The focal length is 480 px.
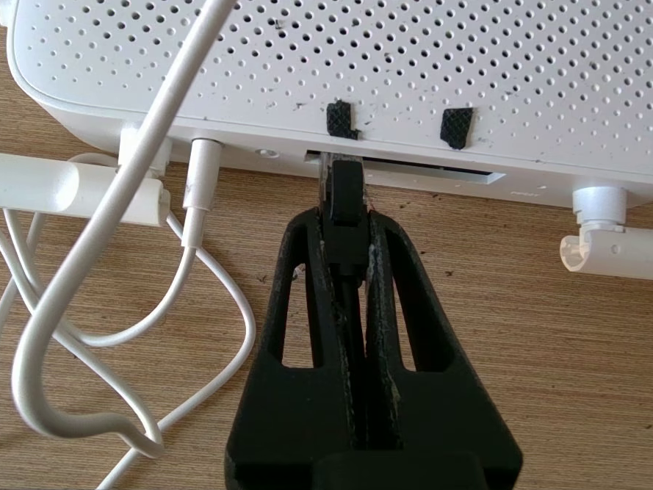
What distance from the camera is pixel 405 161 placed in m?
0.163

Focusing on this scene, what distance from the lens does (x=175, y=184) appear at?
176 mm

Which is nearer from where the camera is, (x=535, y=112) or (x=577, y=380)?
(x=535, y=112)

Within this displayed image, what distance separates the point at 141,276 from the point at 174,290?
0.029 m

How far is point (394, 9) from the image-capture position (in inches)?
5.67

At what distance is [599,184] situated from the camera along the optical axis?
0.155 meters

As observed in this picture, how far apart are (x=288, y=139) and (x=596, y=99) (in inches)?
3.73

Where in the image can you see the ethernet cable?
(343,196)

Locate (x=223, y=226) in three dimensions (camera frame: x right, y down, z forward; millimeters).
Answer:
(-39, -7, 176)

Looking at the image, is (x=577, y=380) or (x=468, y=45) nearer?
(x=468, y=45)

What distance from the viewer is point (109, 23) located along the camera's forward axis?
138mm

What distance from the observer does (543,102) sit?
147mm

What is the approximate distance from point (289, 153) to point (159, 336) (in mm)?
81

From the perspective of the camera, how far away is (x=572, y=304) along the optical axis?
184 millimetres

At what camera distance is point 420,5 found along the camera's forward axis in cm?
14.4

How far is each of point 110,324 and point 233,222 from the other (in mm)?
58

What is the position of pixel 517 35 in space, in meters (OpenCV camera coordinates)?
(0.058, -0.064, 0.147)

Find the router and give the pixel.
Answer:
[390,56]
